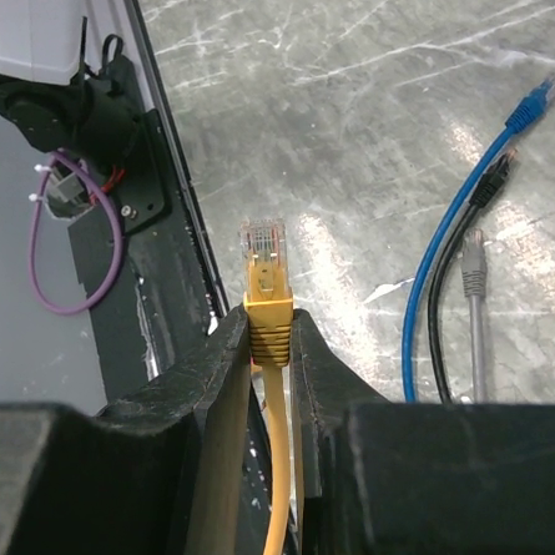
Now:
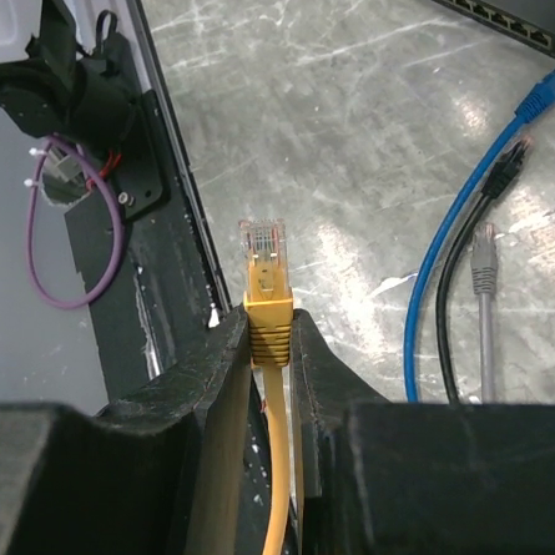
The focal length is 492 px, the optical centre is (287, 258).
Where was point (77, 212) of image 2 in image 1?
[81, 225]
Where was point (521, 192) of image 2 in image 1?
[507, 202]
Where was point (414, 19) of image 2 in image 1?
[405, 42]
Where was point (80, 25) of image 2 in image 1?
[87, 48]
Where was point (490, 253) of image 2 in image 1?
[479, 257]
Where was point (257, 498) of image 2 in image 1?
[255, 502]
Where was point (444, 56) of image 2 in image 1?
[433, 76]
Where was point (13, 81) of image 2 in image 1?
[26, 96]
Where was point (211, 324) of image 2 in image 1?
[210, 331]
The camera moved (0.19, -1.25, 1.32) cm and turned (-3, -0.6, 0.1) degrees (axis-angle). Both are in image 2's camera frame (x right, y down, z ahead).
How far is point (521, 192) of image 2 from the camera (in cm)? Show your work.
Same point in image 1: (507, 202)
Lens distortion: small
Corrected for the turn = (507, 202) rotated by (3, 0.6, -0.1) degrees = (515, 175)
Disparity in y = 175 − 192 = -17 px
Pixels from centre = 175 − 258 = -83 px
Depth = (focal length × move down − pixels from centre × move ahead) / disparity = (492 × (-1.25) − (-83) × 1.32) / (-17) = (-615 − (-109.56)) / (-17) = -505.44 / (-17) = 29.7 cm
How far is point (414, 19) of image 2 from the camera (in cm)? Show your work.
Same point in image 1: (405, 42)
Lens distortion: small
Corrected for the turn = (405, 42) rotated by (3, 0.6, -0.1) degrees = (413, 10)
Disparity in y = 10 − 19 = -9 px, too small to triangulate
Depth by eye ≈ 35.3 cm
